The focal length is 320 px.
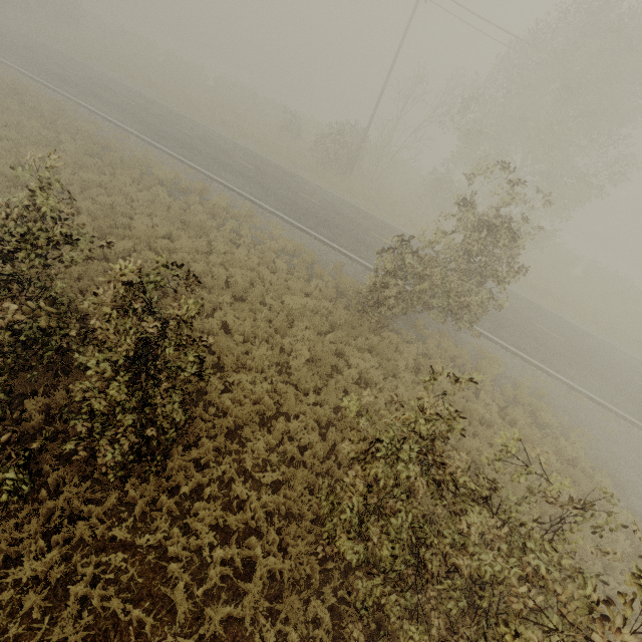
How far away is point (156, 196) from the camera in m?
13.9

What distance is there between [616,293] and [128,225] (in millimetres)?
34387

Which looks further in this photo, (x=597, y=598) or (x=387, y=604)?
(x=387, y=604)

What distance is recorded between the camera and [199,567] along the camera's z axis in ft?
17.8

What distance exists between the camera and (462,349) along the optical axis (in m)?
12.4

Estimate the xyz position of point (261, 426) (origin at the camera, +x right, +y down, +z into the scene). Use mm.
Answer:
(-1436, 2546, 7723)

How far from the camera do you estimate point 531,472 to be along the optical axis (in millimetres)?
3799

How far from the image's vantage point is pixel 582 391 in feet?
43.7

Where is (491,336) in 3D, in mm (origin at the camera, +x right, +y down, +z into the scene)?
(7527, 688, 14211)

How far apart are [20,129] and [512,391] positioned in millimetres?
22935

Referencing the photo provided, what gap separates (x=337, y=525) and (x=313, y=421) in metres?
2.94

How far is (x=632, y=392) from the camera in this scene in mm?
14438

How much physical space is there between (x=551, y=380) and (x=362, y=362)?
9194 millimetres

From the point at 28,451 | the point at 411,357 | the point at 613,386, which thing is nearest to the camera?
the point at 28,451

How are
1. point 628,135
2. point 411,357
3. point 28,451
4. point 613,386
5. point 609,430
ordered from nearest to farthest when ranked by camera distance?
point 28,451 < point 411,357 < point 609,430 < point 613,386 < point 628,135

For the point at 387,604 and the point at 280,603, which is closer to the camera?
the point at 387,604

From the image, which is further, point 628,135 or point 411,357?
point 628,135

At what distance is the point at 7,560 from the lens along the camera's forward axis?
4.77m

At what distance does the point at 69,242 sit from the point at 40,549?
189 inches

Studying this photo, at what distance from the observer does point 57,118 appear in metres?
16.3
